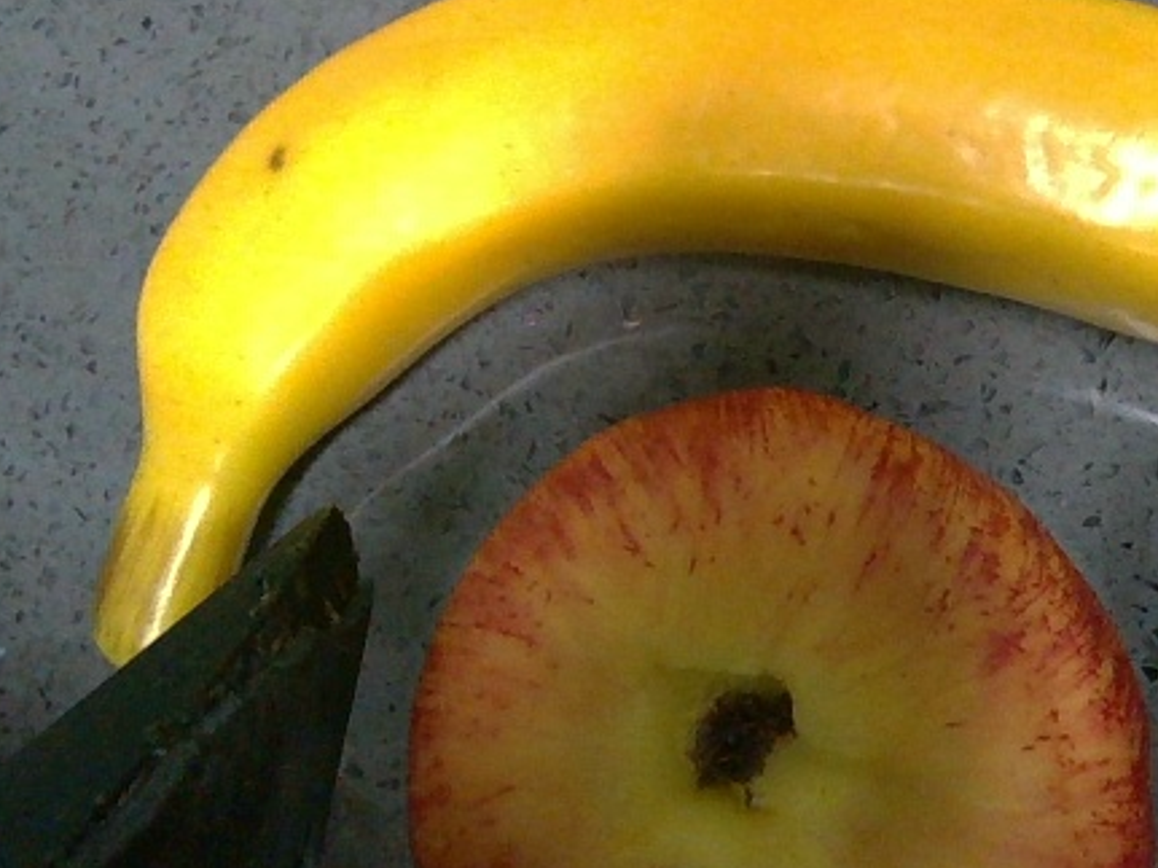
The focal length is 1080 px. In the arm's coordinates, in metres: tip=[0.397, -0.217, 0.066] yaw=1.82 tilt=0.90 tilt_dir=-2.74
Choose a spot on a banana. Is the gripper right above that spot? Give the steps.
Banana: at (1113, 162)
Going straight down, the gripper lands at: (781, 523)
Offset right in the picture ≈ 0.037 m
Offset up in the picture ≈ 0.041 m
Picture right, in the arm's axes = (cos(yaw), sin(yaw)) = (cos(1.82), sin(1.82)) = (-0.247, 0.969)
Picture up, in the arm's axes = (-sin(yaw), cos(yaw)) = (-0.969, -0.247)
Move = offset right × picture right + offset up × picture up = 0.037 × (-0.247, 0.969) + 0.041 × (-0.969, -0.247) = (-0.049, 0.026) m
Target = tip + move = (0.397, -0.217) + (-0.049, 0.026) = (0.348, -0.191) m
Distance to move = √((-0.049)² + 0.026²) = 0.055 m
Lined up (within 0.02 m)? 0.055 ≥ 0.02, so no
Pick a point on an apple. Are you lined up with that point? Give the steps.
Apple: at (769, 670)
Going straight down, the gripper lands at: (781, 523)
Offset right in the picture ≈ -0.001 m
Offset up in the picture ≈ -0.014 m
Picture right, in the arm's axes = (cos(yaw), sin(yaw)) = (cos(1.82), sin(1.82)) = (-0.247, 0.969)
Picture up, in the arm's axes = (-sin(yaw), cos(yaw)) = (-0.969, -0.247)
Move = offset right × picture right + offset up × picture up = -0.001 × (-0.247, 0.969) + (-0.014) × (-0.969, -0.247) = (0.014, 0.002) m
Target = tip + move = (0.397, -0.217) + (0.014, 0.002) = (0.411, -0.215) m
Distance to move = √(0.014² + 0.002²) = 0.014 m
Lined up (within 0.02 m)? 0.014 < 0.02, so yes
